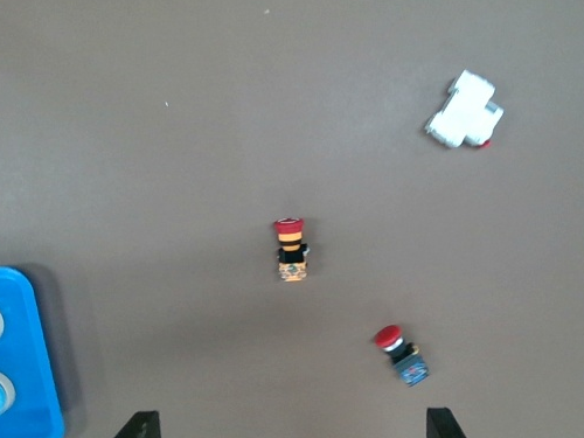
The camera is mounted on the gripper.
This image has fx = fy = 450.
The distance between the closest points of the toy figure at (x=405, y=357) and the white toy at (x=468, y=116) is 236 mm.
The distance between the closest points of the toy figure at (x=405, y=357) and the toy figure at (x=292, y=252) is 125 mm.
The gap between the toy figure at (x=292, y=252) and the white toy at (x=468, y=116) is 184 mm.
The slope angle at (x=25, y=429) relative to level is 49°.
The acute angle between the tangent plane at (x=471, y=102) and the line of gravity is 89°.
